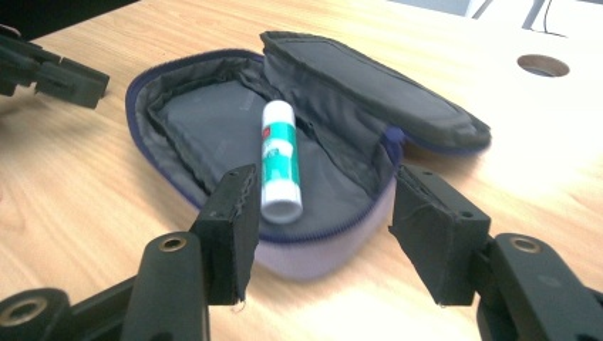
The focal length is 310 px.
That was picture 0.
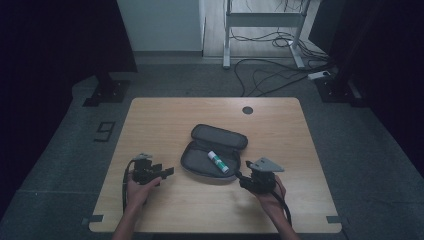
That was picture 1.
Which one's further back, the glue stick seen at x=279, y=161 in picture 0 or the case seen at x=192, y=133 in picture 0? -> The case is the more distant one.
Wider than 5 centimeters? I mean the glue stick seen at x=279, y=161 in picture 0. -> No.
